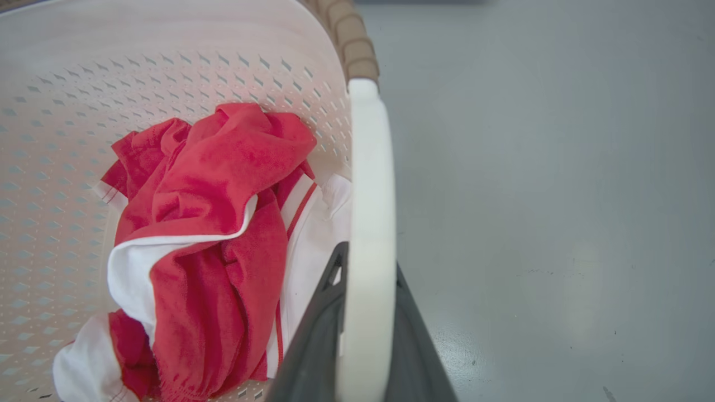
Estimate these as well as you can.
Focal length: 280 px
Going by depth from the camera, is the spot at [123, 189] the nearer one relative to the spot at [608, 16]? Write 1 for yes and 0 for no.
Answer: 1
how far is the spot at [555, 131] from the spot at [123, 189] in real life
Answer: 390 mm
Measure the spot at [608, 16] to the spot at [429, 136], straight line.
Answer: 353 mm
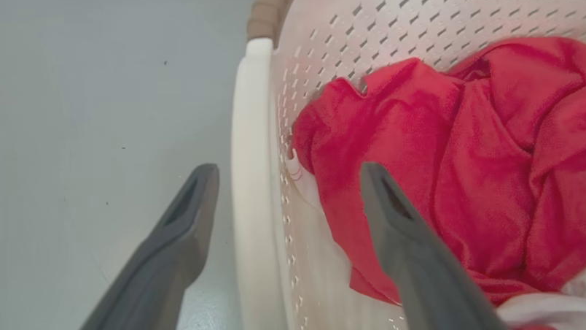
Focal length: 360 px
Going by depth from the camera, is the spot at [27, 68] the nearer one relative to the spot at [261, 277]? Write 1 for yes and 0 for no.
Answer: 0
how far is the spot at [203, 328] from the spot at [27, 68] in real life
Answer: 216 mm
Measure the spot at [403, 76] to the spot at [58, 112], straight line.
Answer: 234 mm
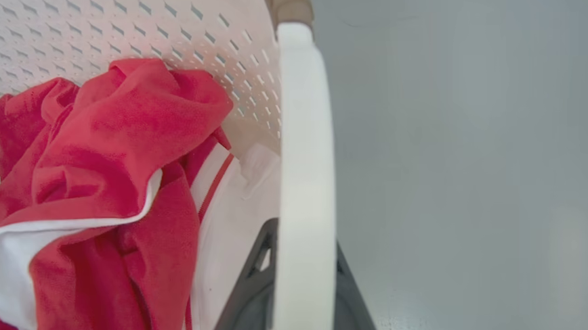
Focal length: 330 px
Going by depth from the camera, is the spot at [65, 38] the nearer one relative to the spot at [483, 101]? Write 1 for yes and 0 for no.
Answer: 1
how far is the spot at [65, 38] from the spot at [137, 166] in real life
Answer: 98 mm
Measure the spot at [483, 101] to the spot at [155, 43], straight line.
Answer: 276 mm
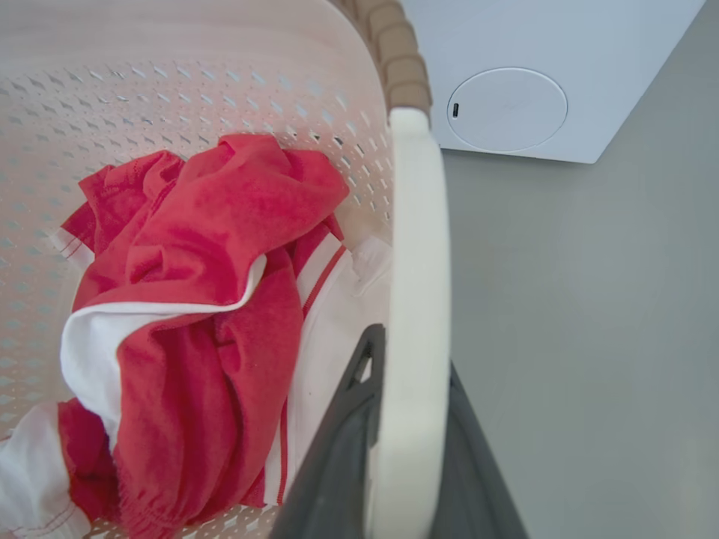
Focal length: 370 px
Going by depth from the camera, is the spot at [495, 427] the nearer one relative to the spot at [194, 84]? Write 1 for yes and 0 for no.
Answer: 0
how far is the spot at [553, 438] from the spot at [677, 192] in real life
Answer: 284 mm
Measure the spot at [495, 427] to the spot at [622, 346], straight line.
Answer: 143 mm
